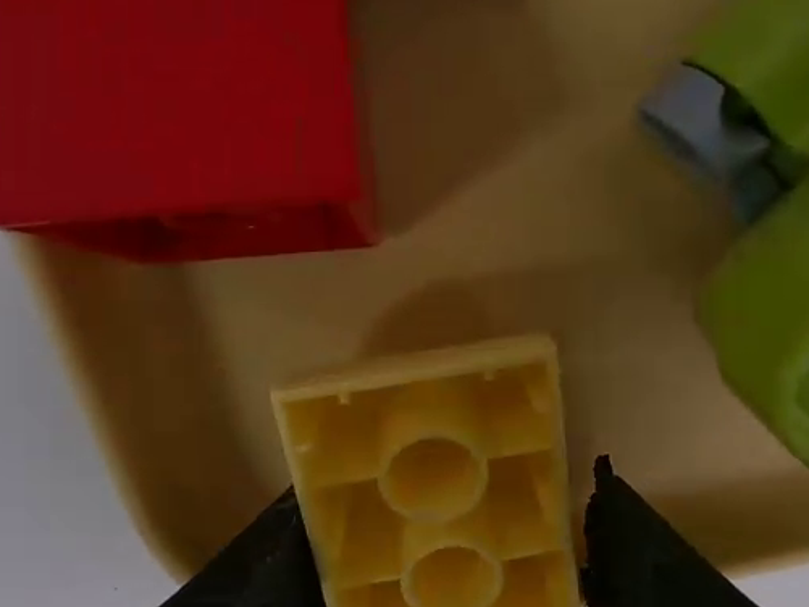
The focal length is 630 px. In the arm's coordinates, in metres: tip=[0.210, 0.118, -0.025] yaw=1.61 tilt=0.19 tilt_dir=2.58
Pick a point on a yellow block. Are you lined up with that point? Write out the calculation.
Yellow block: at (343, 536)
Spot straight below the gripper: (454, 512)
Error right in the image ≈ -0.016 m
Error up in the image ≈ 0.007 m (as if seen from straight overhead; perspective puts the point's pixel below the landing spot)
Image right, in the arm's axes = (cos(yaw), sin(yaw)) = (cos(1.61), sin(1.61)) = (-0.039, 0.999)
Image up, in the arm's axes = (-sin(yaw), cos(yaw)) = (-0.999, -0.039)
Move = error right × image right + error up × image up = -0.016 × (-0.039, 0.999) + 0.007 × (-0.999, -0.039) = (-0.006, -0.016) m
Target = tip + move = (0.210, 0.118) + (-0.006, -0.016) = (0.204, 0.102) m
Length of the move = √((-0.006)² + (-0.016)²) = 0.017 m
Lined up (within 0.02 m)? 0.017 < 0.02, so yes
